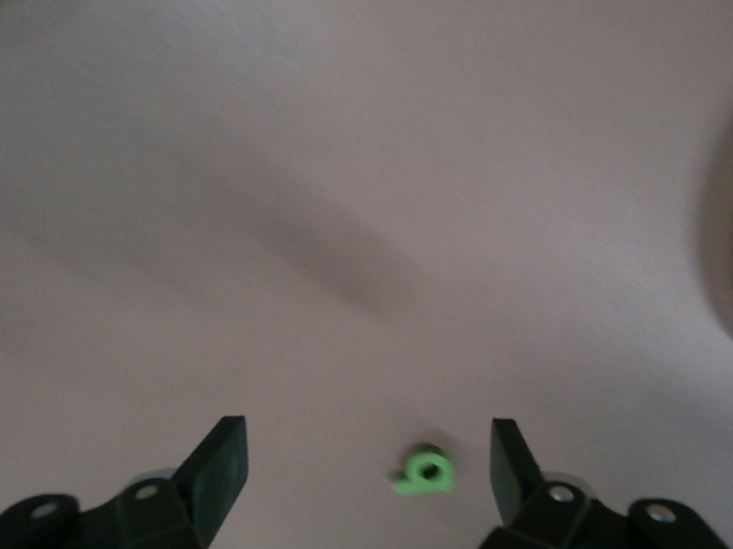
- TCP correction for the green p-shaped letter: 2.7 cm to the right / 6.1 cm down.
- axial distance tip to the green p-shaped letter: 9.9 cm.
